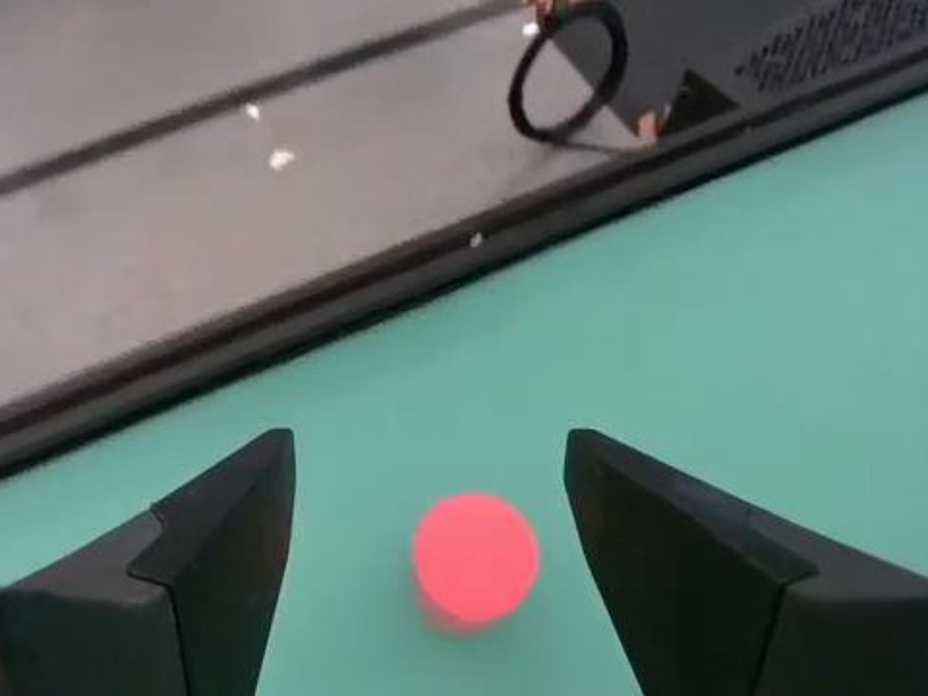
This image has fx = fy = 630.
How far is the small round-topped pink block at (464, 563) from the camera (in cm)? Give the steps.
Real size ≈ 3.1 cm
Opposite edges: (412, 563), (538, 563)
Size in pixels = 538 - 412 = 126 px
Distance from the camera = focal length × real size / size in pixels = 630 × 3.1 / 126 = 15.5 cm
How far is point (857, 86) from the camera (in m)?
0.268
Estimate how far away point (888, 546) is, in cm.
19.9
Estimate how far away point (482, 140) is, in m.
1.433
